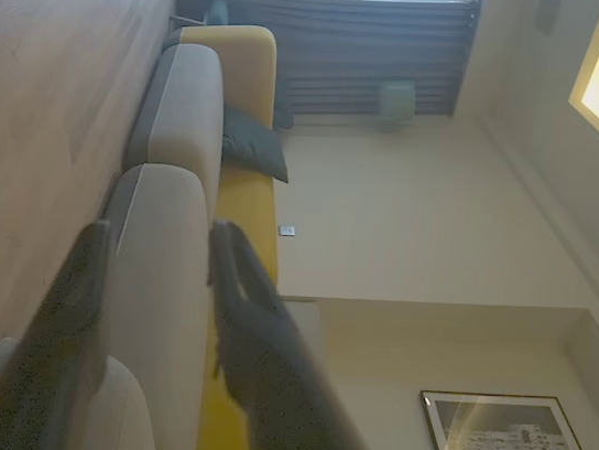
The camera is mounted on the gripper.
camera to the surface at (363, 288) distance pls
I need it in feet. Tell me briefly.
Answer:
9.8 ft or so.
Under 7 ft from the camera, the surface at (468, 291)? Yes or no?
Answer:
no
In terms of depth, which comes first from the camera: the surface at (454, 373) or the surface at (464, 196)? Tell me briefly.
Answer:
The surface at (454, 373) is closer to the camera.
What is the distance between the surface at (494, 185) and the surface at (468, 291), measured point to point in feet? Tell me briefly.
Answer:
Roughly 3.5 ft in a straight line.
